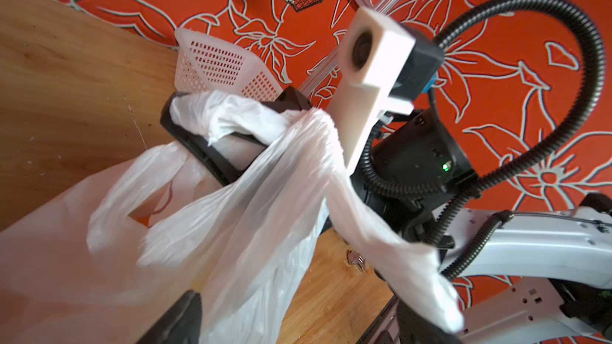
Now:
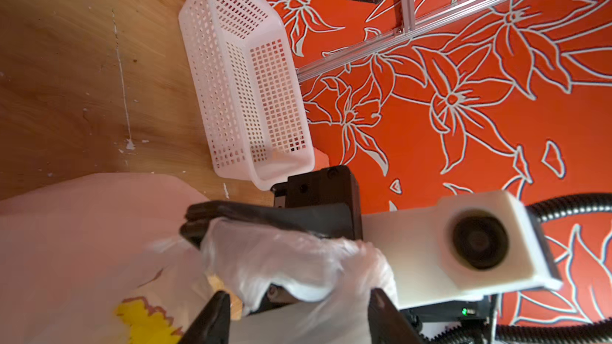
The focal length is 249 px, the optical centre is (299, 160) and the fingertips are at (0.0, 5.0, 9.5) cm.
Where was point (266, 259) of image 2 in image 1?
[214, 105]
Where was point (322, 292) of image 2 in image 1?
[272, 129]
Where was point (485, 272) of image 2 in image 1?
[365, 65]
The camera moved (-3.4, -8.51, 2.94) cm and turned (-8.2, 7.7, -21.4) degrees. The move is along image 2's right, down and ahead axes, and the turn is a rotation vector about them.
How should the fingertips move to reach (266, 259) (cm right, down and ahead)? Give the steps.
Match in image 1: (214, 105)
Lens distortion: small
Without the rotation = (214, 105) rotated by (8.2, -7.7, 21.4) degrees = (206, 25)
Shift in y = 25 - 259 = -234 px
Pixels from centre = 25 - 160 = -135 px
Depth = (focal length · move down - pixels from centre · move ahead) / shift = (249 · (-8.51) - (-135) · 2.94) / (-234) = (-2118.99 - (-396.9)) / (-234) = -1722.09 / (-234) = 7.4 cm
Right of the camera ≈ -1.0 cm
Down from the camera ≈ 2.7 cm
From the fingertips = (right, down, depth) - fingertips = (-1.0, 2.7, 7.4) - (0.0, 5.0, 9.5) = (-1.0, -2.3, -2.1) cm
If I closed now, would that point be between the fingertips? no
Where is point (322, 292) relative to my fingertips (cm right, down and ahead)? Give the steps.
Match in image 1: (272, 129)
Lens distortion: small
Without the rotation = (272, 129) rotated by (8.2, -7.7, 21.4) degrees = (258, 77)
Shift in y = 77 - 292 = -215 px
Pixels from centre = 77 - 160 = -83 px
Depth = (focal length · move down - pixels from centre · move ahead) / shift = (249 · (-8.51) - (-83) · 2.94) / (-215) = (-2118.99 - (-244.02)) / (-215) = -1874.97 / (-215) = 8.7 cm
Right of the camera ≈ 0.8 cm
Down from the camera ≈ 4.3 cm
From the fingertips = (right, down, depth) - fingertips = (0.8, 4.3, 8.7) - (0.0, 5.0, 9.5) = (0.8, -0.7, -0.8) cm
If I closed now, would that point be between the fingertips? yes
